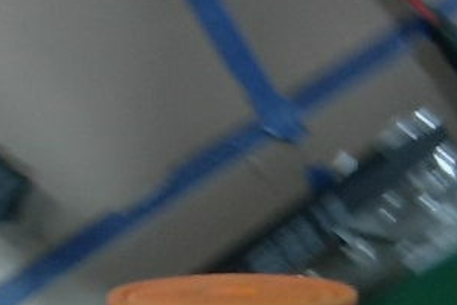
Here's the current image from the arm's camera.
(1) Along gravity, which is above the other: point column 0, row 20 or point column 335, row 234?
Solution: Point column 335, row 234 is higher.
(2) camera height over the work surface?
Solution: The camera is at 24.2 centimeters.
